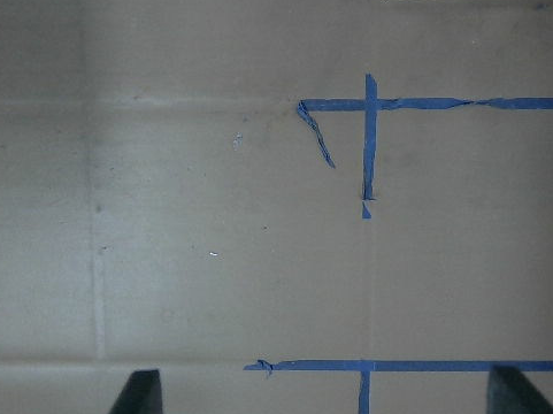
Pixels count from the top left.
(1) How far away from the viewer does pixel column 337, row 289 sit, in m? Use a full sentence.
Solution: Pixel column 337, row 289 sits 0.49 metres from the camera.
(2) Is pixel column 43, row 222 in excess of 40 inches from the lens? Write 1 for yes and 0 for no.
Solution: 0
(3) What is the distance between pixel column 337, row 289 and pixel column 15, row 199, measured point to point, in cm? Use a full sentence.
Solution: From pixel column 337, row 289 to pixel column 15, row 199 it is 31 centimetres.
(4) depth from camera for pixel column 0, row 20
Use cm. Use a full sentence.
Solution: The camera is separated from pixel column 0, row 20 by 47 centimetres.
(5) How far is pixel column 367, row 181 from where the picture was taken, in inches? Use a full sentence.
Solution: In this image, the depth of pixel column 367, row 181 is roughly 19 inches.
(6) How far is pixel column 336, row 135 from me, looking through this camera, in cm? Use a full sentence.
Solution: The distance from the camera to pixel column 336, row 135 is 47 centimetres.
